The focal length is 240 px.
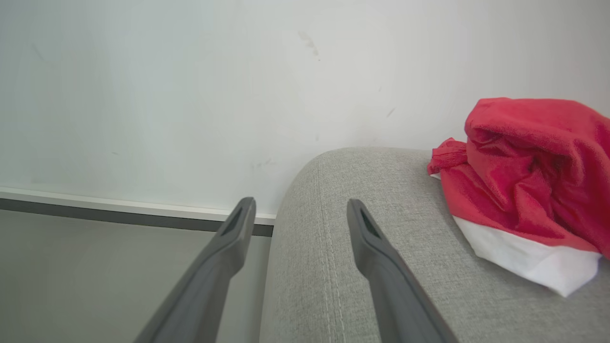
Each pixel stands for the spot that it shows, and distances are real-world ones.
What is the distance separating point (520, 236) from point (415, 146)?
350mm

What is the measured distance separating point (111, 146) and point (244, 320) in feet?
1.35

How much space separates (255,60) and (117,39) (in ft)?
0.68

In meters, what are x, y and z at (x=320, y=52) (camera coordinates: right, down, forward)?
(0.025, -0.208, 0.352)

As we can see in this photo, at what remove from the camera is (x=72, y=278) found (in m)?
0.42

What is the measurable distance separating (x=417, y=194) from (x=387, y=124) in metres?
0.26

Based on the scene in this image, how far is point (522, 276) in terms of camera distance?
12.6cm

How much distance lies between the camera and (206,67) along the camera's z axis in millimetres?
360

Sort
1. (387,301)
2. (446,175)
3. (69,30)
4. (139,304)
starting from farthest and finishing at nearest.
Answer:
(139,304)
(69,30)
(446,175)
(387,301)

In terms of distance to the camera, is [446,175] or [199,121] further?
[199,121]

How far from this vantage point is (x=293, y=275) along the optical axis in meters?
0.18

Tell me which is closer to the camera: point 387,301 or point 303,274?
point 387,301

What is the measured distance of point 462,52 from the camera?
0.35 m

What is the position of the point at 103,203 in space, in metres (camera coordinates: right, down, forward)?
(-0.441, 0.033, 0.501)

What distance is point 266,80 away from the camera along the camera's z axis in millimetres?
374

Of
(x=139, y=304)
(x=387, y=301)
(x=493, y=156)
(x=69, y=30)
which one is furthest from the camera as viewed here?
(x=139, y=304)

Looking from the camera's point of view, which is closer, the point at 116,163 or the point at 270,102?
the point at 270,102

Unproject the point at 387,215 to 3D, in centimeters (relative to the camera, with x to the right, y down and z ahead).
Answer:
(6.5, 2.1, 18.3)

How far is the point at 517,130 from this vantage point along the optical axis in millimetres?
137

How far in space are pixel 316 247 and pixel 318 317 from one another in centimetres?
5.3

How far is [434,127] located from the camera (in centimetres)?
42.5

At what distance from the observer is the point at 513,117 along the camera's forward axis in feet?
0.47

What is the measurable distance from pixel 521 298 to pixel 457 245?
4.4 centimetres
